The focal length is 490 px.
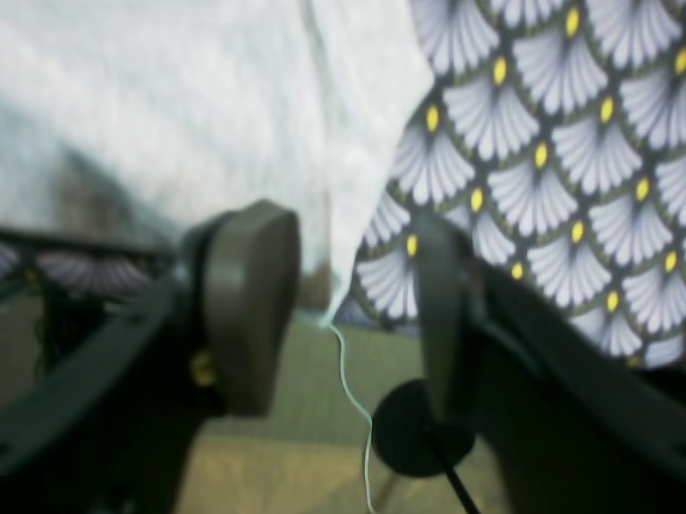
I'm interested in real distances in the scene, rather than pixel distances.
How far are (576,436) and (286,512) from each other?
1086mm

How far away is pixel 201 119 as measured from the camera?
13.9cm

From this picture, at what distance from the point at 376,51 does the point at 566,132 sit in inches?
2.76

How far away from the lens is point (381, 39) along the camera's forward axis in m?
0.137

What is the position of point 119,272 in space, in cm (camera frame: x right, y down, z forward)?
(-6.9, 0.5, 15.2)

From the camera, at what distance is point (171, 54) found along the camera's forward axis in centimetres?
13.6

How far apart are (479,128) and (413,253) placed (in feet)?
0.146

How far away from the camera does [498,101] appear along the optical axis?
0.157 meters

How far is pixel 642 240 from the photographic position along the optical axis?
0.566ft

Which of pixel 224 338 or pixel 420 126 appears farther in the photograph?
pixel 420 126

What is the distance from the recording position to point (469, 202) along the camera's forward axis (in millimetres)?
161

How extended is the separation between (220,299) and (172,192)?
7.1 centimetres

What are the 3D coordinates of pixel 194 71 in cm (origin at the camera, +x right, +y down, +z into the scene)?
(-4.1, -5.0, 13.7)

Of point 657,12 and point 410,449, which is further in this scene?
point 410,449

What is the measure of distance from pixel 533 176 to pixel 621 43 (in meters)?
0.049

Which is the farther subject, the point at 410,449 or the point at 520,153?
the point at 410,449

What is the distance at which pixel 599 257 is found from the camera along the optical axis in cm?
17.1

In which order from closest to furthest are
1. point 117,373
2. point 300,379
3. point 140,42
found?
point 117,373
point 140,42
point 300,379

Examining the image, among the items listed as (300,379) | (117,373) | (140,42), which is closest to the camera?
(117,373)

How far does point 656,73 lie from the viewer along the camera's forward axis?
0.162m

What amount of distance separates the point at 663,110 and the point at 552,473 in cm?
14.6

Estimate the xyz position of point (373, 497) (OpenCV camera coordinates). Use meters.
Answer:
(0.066, 0.520, 1.030)

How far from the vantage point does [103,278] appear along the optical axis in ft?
0.500
